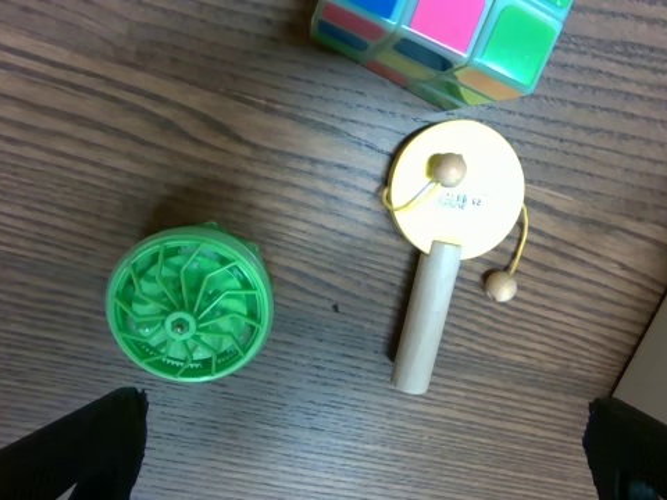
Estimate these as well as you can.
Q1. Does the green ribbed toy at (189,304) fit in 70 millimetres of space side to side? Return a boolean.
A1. True

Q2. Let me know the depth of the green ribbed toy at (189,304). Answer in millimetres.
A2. 140 millimetres

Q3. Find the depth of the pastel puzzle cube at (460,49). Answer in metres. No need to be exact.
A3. 0.10 metres

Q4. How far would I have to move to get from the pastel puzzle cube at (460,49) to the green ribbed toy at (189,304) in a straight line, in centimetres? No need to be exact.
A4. 11 centimetres

